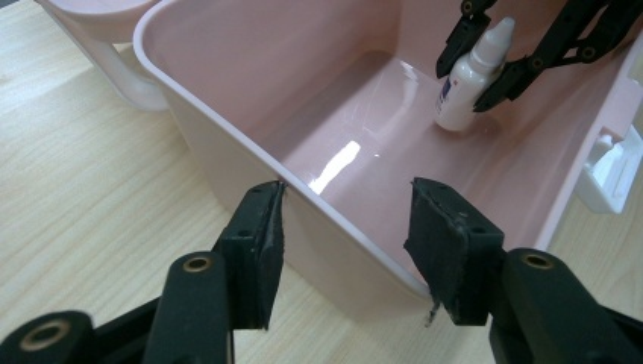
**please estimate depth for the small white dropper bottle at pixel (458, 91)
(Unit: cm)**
The small white dropper bottle at pixel (458, 91) sits about 21.7 cm away.

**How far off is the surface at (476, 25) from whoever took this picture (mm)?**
Its depth is about 194 mm.

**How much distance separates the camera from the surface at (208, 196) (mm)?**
Estimated at 229 mm.

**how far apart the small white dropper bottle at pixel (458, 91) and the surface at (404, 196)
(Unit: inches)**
Roughly 3.1 in in a straight line.

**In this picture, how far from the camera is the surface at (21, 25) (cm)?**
Around 29.0 cm.

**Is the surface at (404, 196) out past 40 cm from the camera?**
no

